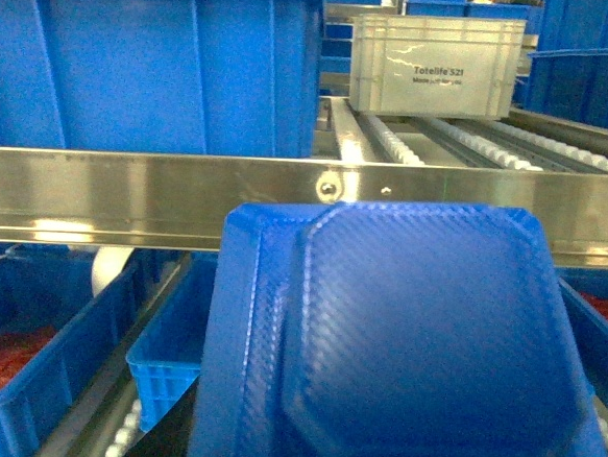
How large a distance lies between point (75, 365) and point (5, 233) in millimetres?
489

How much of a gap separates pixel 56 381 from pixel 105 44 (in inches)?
25.17

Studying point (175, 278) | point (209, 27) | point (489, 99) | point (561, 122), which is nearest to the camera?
point (209, 27)

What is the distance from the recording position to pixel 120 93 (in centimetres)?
38.0

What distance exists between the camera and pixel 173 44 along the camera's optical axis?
0.361 metres

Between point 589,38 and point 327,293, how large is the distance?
1167 millimetres

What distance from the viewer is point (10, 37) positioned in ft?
1.194

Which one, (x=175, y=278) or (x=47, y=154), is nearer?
(x=47, y=154)

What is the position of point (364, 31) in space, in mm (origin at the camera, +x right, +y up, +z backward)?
(137, 444, -953)

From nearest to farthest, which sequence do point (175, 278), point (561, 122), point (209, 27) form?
1. point (209, 27)
2. point (561, 122)
3. point (175, 278)

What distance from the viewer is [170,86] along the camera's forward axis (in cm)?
37.5

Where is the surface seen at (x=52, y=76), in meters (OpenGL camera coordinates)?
(-0.213, 0.129, -0.369)

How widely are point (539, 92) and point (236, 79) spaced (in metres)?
1.068

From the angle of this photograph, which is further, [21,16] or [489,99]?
[489,99]

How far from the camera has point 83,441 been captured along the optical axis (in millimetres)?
744

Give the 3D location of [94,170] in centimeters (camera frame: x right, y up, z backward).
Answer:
(-18.9, 5.2, -39.1)

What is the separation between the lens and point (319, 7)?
38.7cm

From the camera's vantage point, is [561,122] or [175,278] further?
[175,278]

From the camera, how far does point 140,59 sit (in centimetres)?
36.7

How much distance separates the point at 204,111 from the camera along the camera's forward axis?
382 millimetres

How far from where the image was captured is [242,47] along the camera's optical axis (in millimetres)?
360

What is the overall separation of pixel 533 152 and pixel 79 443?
0.972m

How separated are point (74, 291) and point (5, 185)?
761 mm
